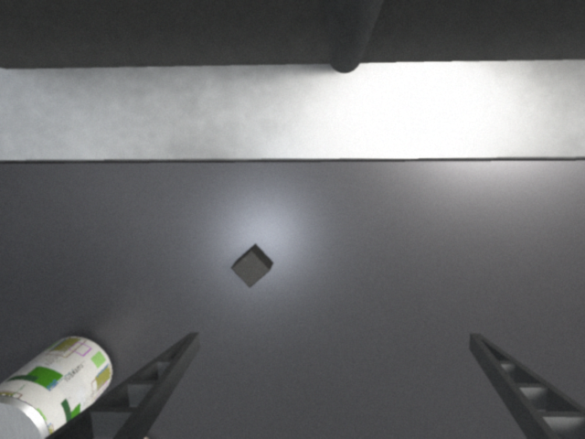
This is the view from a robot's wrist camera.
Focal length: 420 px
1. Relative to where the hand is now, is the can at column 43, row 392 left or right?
I'd say left.
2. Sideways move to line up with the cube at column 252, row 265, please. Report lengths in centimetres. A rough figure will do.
That's 8 cm to the left.
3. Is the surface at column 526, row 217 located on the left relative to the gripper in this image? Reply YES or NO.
NO.
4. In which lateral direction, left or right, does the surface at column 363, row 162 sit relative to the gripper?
Should be right.
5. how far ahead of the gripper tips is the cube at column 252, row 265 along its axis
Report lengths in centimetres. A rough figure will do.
26 cm along the approach axis.
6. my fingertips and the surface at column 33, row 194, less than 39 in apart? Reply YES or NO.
YES.
